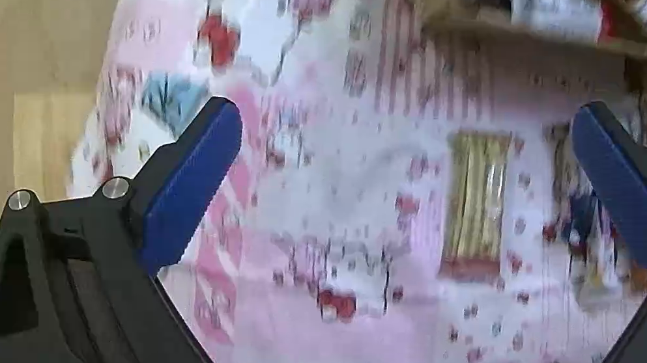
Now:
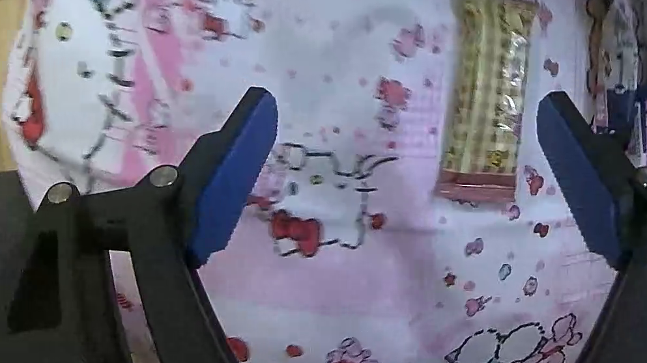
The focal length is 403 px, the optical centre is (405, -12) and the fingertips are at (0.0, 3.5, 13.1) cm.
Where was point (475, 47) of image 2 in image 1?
[465, 169]
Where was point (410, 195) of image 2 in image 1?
[421, 275]
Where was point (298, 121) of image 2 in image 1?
[339, 225]
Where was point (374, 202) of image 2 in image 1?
[394, 281]
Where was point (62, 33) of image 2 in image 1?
[142, 153]
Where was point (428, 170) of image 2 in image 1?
[434, 256]
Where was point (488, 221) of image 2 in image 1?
[481, 292]
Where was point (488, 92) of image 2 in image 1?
[475, 201]
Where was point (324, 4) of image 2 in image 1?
[356, 143]
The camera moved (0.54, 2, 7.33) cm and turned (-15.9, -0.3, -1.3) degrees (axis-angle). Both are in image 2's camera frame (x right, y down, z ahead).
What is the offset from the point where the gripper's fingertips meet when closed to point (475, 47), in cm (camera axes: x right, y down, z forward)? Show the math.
Same point in image 1: (465, 169)
Lens distortion: too large to triangulate
Depth by eye ≈ 18.1 cm
Right of the camera = (x - centre x) * depth / focal length = (475 - 405) * 18.1 / 403 = 3.1 cm
Down from the camera = (y - centre y) * depth / focal length = (47 - (-12)) * 18.1 / 403 = 2.6 cm
From the fingertips = (right, down, depth) - fingertips = (3.1, 2.6, 18.1) - (0.0, 3.5, 13.1) = (3.1, -0.9, 5.0) cm
Would the fingertips close on that exact spot? no
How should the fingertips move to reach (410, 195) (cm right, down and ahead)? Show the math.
Same point in image 1: (421, 275)
Lens distortion: too large to triangulate
Depth by eye ≈ 15.8 cm
Right of the camera ≈ 0.2 cm
Down from the camera ≈ 9.0 cm
From the fingertips = (right, down, depth) - fingertips = (0.2, 9.0, 15.8) - (0.0, 3.5, 13.1) = (0.2, 5.5, 2.7) cm
Would the fingertips close on that exact spot? no
